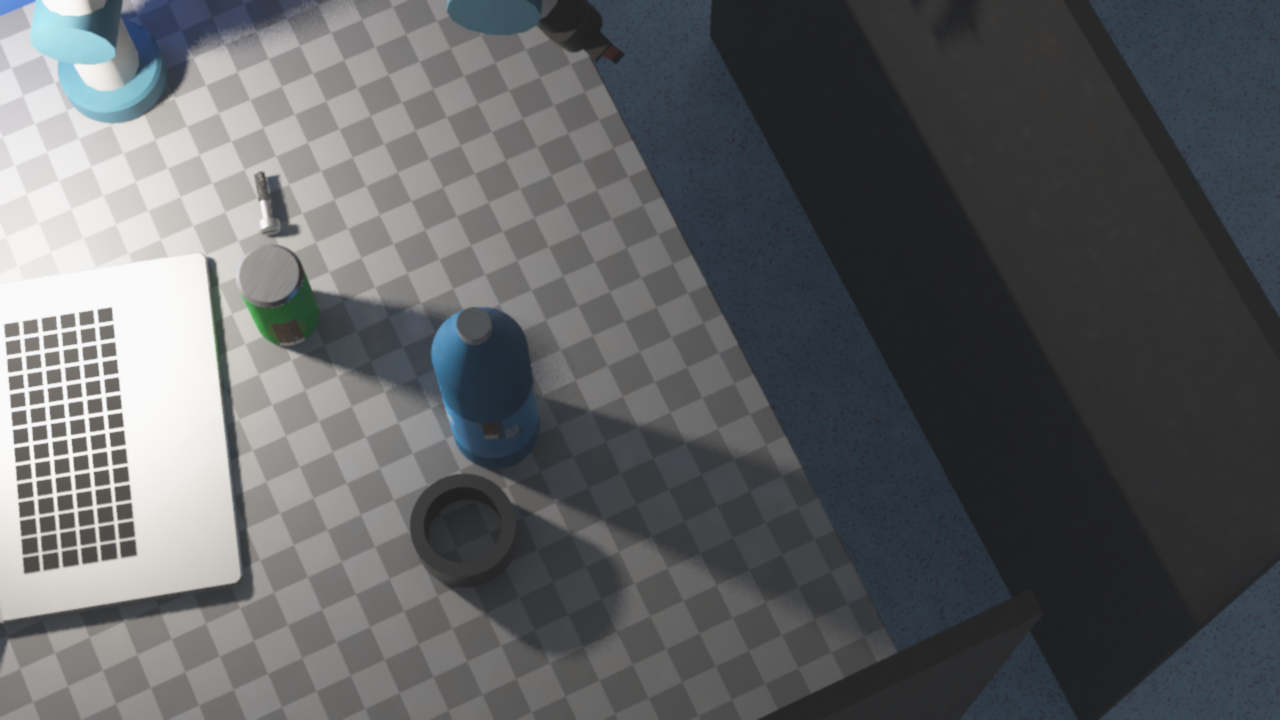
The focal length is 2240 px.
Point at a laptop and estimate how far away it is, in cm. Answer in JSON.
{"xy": [113, 441], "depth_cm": 223.2}
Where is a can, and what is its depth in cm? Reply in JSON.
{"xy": [278, 294], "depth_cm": 216.5}
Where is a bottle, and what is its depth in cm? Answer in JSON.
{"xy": [487, 386], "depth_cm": 200.5}
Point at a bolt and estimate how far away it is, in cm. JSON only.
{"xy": [265, 207], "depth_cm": 230.8}
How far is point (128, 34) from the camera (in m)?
2.30
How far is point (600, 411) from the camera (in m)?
2.25
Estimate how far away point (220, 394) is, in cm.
224.9
